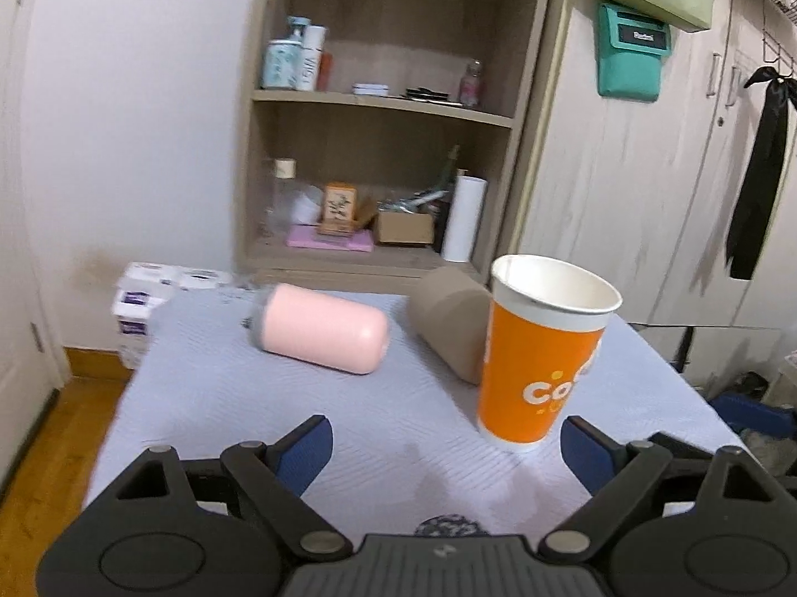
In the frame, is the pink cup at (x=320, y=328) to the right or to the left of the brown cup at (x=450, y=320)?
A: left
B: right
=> A
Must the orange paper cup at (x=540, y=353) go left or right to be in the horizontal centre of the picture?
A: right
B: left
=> B
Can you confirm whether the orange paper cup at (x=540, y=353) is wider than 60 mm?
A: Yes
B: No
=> A
